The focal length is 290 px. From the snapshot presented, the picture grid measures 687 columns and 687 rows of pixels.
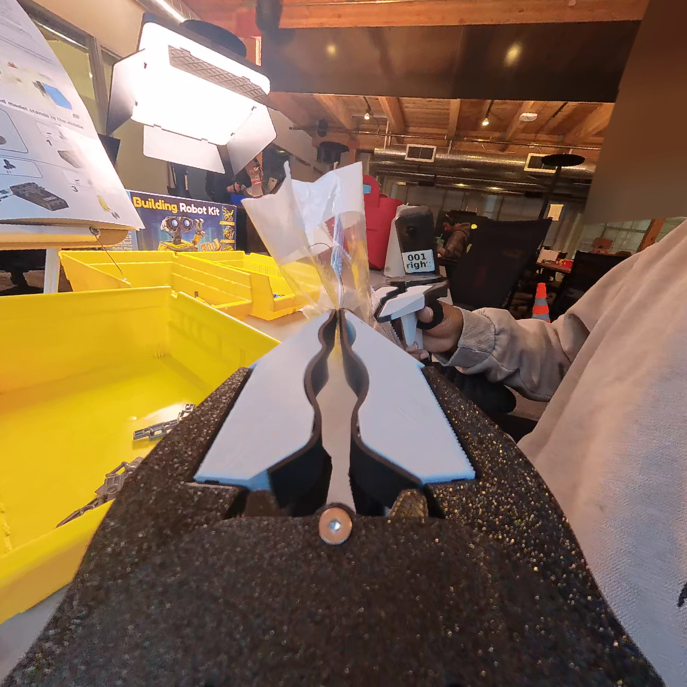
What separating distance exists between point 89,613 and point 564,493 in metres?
0.268

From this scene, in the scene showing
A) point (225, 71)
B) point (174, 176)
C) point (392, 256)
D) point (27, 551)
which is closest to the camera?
point (27, 551)

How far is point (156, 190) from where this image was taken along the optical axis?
3703 millimetres

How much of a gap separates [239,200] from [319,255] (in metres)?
0.865

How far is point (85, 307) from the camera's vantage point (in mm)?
344

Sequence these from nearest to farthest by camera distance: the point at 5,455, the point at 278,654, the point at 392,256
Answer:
the point at 278,654 → the point at 5,455 → the point at 392,256

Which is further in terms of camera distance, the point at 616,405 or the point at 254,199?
the point at 616,405

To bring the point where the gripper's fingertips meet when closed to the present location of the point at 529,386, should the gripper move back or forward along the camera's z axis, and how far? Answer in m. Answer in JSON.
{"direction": "forward", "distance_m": 0.253}

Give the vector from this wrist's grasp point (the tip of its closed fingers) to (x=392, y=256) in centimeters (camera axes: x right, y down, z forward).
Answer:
(17.3, -29.3, 86.6)

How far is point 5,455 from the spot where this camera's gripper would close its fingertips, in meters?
0.315

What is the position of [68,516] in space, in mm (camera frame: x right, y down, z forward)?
(-185, 117, 195)

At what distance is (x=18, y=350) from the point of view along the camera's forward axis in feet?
1.017

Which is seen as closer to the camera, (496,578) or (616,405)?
(496,578)

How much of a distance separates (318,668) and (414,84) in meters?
4.584

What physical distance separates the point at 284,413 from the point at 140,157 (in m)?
4.772

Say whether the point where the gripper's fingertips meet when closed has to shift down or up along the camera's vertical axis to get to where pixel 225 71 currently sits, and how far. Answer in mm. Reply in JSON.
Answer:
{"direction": "up", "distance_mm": 456}

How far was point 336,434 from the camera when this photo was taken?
12.67 inches

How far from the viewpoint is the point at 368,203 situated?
1076mm

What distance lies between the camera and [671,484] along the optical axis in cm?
15.0

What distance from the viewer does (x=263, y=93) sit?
21.30 inches

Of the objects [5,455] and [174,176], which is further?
[174,176]

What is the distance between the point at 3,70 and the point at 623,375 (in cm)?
71.7

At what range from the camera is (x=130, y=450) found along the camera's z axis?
263 mm

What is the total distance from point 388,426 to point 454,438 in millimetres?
17

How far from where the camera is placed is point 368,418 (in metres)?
0.079

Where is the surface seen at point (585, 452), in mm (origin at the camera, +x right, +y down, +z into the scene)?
(178, 80, 212)

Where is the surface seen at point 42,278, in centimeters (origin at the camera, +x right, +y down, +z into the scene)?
(-241.5, -52.4, 231.4)
